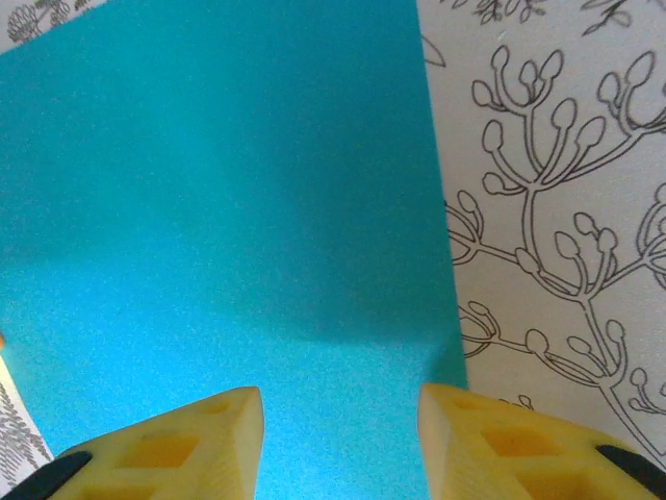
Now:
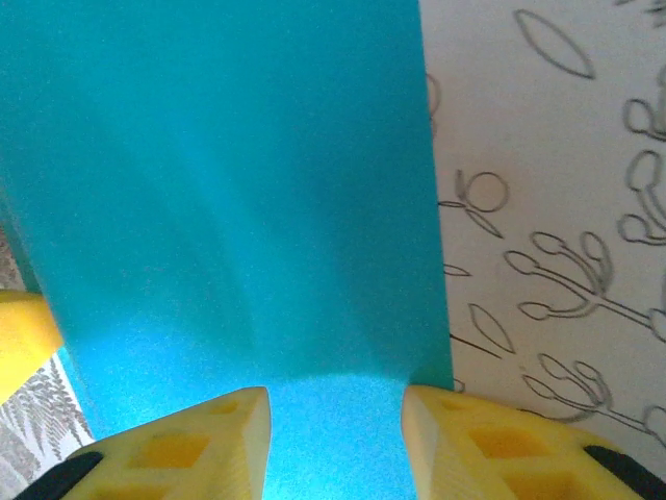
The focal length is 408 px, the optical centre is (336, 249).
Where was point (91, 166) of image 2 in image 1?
[31, 179]
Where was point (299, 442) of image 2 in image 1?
hidden
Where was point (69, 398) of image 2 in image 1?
[23, 423]
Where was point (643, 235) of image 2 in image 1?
[501, 188]
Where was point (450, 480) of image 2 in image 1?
on the gripper
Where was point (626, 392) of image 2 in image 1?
[510, 321]
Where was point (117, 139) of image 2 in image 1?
[55, 150]
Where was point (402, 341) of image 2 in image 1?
[331, 306]
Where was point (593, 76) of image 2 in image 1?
[446, 64]
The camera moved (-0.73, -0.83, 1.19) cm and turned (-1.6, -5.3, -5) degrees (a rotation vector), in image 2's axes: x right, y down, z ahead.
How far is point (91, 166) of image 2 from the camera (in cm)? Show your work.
Match in image 1: (31, 179)
Lens distortion: small
Corrected for the turn = (31, 179) rotated by (1.6, 5.3, 5) degrees = (92, 148)
Shift in y = 148 - 166 = -18 px
Pixels from centre = 148 - 249 = -101 px
Depth = (focal length · move down - pixels from centre · move ahead) / shift = (408 · (-0.83) - (-101) · 1.19) / (-18) = (-338.64 - (-120.19)) / (-18) = -218.45 / (-18) = 12.1 cm
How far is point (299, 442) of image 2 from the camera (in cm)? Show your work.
Match in image 1: hidden, so can't triangulate
Estimated depth ≈ 11.5 cm
